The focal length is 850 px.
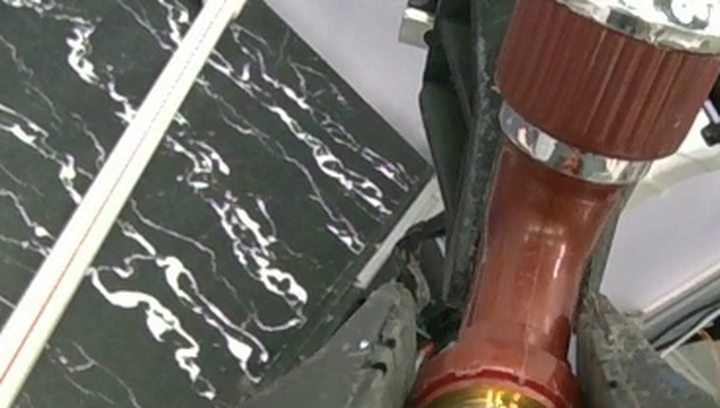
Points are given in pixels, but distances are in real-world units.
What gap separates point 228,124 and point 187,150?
57 millimetres

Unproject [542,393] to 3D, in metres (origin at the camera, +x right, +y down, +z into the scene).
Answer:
(0.027, 0.028, 0.121)

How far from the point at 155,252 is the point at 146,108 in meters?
0.12

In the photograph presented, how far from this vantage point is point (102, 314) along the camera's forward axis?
23.40 inches

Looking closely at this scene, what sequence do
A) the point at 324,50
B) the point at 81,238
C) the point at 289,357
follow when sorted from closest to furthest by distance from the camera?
the point at 81,238
the point at 289,357
the point at 324,50

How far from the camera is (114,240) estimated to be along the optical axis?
0.63m

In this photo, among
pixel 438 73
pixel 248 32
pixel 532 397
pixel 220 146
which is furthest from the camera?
pixel 248 32

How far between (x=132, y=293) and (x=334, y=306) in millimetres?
168

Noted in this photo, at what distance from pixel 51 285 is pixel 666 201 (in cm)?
59.2

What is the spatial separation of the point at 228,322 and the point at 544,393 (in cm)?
54.3

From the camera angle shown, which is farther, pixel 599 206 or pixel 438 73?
pixel 438 73

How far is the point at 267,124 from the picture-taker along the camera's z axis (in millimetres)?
796

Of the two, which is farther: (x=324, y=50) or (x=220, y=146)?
(x=324, y=50)

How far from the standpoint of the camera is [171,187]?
69.0 centimetres

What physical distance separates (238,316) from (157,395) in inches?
3.69

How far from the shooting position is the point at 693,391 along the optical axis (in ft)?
0.29

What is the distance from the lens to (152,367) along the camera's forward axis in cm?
59.2

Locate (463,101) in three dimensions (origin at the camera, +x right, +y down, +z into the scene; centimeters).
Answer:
(2.6, -2.5, 20.6)

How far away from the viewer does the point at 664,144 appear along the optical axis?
0.423ft

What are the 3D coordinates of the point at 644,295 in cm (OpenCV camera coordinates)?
(32.0, 10.3, 91.9)

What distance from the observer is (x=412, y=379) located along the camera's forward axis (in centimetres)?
12.6

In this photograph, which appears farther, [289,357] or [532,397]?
[289,357]

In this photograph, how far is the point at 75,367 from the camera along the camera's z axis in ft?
1.85
